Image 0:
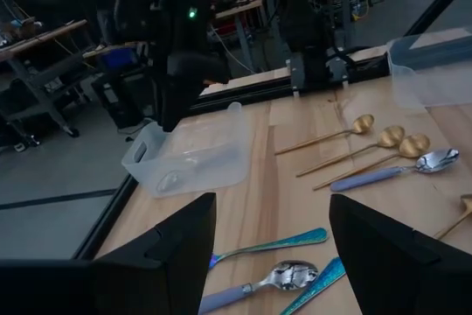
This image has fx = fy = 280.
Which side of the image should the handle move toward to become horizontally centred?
left
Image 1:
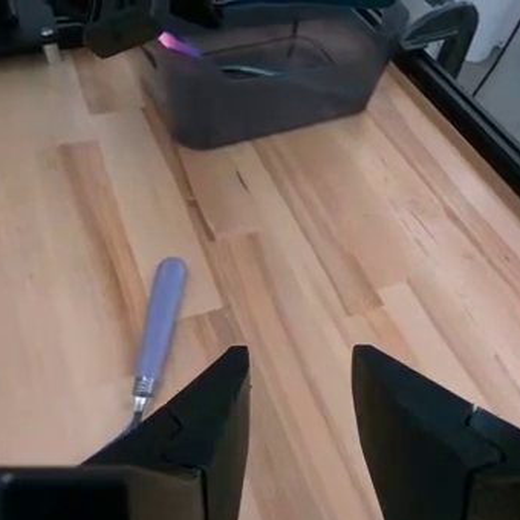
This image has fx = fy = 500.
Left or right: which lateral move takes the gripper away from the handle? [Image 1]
right
